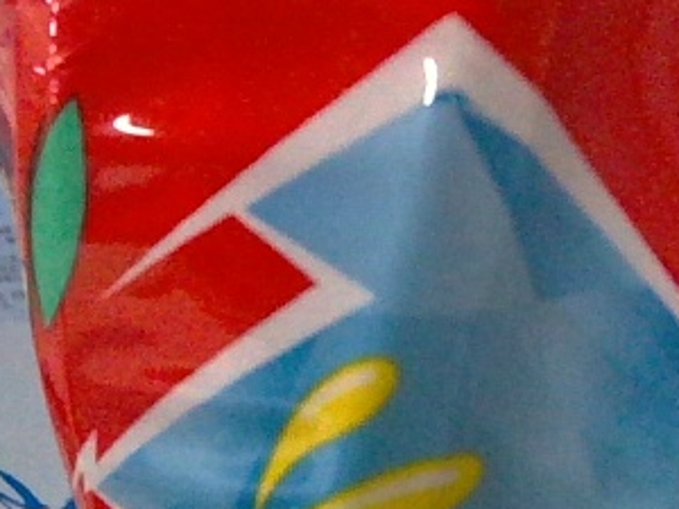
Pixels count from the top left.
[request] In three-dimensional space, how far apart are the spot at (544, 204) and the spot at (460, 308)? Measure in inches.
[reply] 0.4 in
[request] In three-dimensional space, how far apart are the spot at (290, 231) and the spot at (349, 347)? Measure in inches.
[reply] 0.4 in
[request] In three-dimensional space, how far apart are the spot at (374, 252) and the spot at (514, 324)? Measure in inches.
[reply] 0.5 in
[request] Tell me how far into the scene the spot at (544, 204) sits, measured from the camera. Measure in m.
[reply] 0.066 m
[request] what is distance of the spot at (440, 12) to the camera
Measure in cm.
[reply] 6.1 cm
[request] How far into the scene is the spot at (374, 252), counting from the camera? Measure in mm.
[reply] 63 mm
